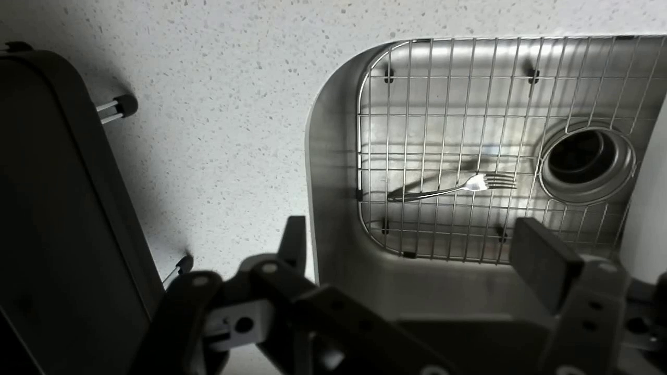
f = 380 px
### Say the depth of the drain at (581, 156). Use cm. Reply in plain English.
The drain at (581, 156) appears at a camera distance of 41.8 cm.

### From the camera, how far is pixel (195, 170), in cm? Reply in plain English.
The z-distance from the camera to pixel (195, 170) is 39.9 cm.

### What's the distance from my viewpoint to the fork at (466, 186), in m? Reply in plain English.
From where the picture was taken, the fork at (466, 186) is about 0.442 m away.

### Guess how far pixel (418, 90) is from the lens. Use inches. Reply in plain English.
Pixel (418, 90) is at a depth of 16.5 in.

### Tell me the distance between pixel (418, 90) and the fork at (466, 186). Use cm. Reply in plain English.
The distance separating pixel (418, 90) and the fork at (466, 186) is roughly 12.3 cm.

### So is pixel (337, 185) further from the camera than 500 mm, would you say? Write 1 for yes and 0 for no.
0

